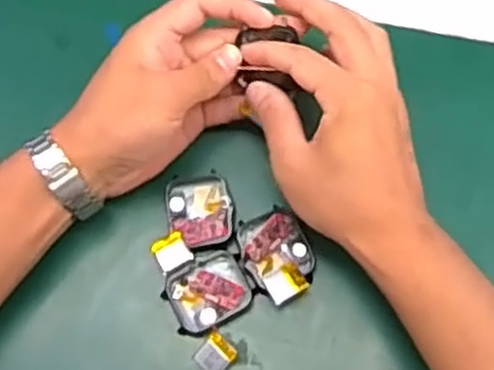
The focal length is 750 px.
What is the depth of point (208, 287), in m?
0.423
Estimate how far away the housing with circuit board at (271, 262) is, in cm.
43.5
